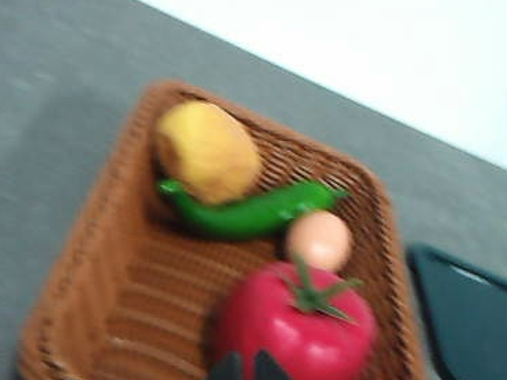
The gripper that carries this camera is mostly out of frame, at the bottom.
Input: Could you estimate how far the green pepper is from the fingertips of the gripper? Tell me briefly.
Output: Around 30.4 centimetres, I'd say.
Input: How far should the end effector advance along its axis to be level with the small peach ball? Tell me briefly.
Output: It's 27.9 centimetres.
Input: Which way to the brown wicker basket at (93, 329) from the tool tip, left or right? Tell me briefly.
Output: Confirmed: left.
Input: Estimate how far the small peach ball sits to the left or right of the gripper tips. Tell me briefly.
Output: 4.6 centimetres right, roughly.
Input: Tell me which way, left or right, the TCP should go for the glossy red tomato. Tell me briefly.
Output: I'd say right.
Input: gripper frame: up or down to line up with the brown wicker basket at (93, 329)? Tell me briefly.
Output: You'd move down.
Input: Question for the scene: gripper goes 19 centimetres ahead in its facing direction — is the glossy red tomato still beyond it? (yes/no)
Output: No
